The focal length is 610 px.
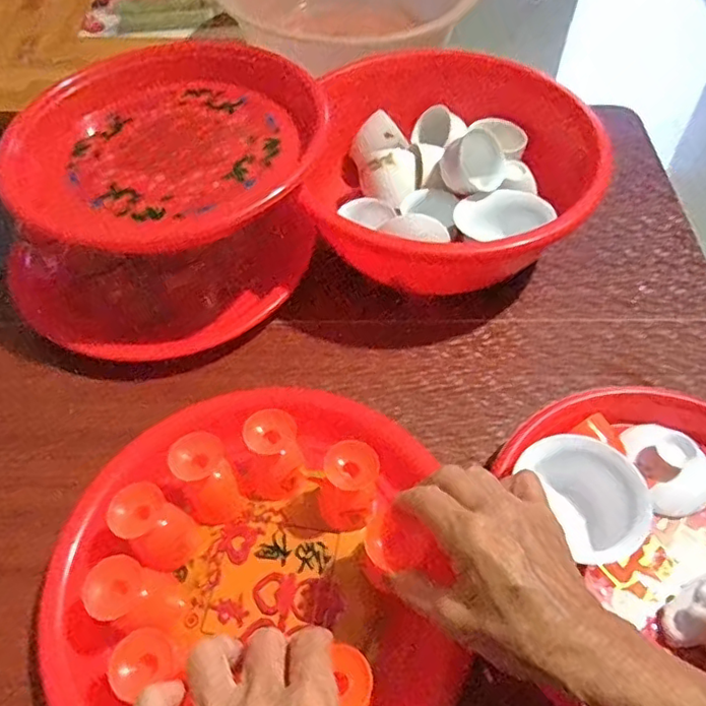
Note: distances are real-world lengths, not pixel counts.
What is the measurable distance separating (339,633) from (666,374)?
328 mm

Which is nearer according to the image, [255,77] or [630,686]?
[630,686]

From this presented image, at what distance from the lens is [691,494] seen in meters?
0.401

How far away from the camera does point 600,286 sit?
0.539 m

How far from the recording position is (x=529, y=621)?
0.268 metres

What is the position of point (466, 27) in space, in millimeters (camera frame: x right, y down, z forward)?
(372, -1062, 1987)

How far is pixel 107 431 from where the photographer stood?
0.460 m

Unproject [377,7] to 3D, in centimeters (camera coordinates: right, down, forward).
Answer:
(3.5, -49.0, 86.5)

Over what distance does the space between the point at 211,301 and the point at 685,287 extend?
1.360ft

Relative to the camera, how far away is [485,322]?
20.41 inches

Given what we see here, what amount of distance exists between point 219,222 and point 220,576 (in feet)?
0.829

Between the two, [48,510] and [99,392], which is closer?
[48,510]

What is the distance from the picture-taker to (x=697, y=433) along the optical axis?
1.434 ft

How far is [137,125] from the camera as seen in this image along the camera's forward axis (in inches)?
20.83

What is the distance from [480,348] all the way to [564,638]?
0.273 m

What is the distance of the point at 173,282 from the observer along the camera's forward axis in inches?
20.14

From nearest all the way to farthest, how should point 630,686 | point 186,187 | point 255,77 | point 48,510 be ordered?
1. point 630,686
2. point 48,510
3. point 186,187
4. point 255,77

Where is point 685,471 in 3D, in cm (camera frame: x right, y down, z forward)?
(22.5, 8.0, 40.5)

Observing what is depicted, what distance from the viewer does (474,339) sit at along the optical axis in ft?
1.671

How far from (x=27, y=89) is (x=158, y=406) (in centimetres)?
56.2

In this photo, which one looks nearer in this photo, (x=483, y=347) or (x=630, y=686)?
(x=630, y=686)

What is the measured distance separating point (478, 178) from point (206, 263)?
0.257 meters

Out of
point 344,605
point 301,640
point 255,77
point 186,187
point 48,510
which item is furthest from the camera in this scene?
point 255,77
